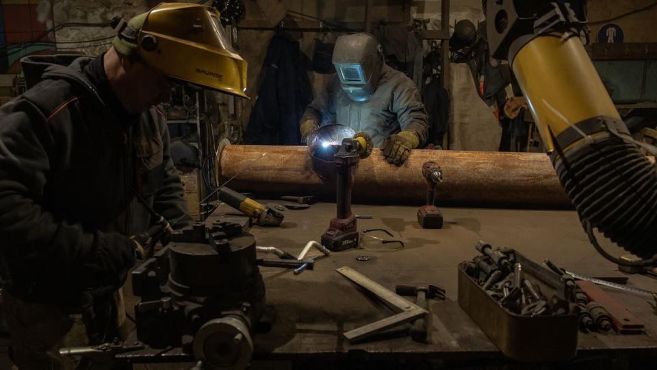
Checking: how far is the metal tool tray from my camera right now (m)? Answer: 1.13 m
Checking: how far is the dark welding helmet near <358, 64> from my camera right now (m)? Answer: 2.85 m
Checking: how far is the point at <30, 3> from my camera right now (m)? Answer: 3.80 m
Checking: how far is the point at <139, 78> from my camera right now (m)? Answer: 1.38 m
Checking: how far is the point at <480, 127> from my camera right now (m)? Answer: 4.11 m
